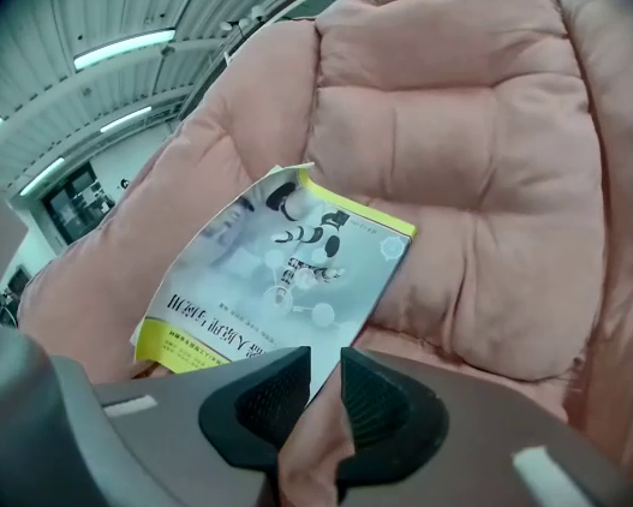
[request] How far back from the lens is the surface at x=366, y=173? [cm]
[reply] 21.0 cm
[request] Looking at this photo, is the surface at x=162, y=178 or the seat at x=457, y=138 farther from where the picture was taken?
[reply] the surface at x=162, y=178
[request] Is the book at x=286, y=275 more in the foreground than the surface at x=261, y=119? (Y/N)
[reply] Y
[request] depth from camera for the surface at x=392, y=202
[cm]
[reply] 20.5 cm
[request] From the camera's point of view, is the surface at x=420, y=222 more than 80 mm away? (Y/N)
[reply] Y
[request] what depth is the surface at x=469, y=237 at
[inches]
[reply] 5.5 in
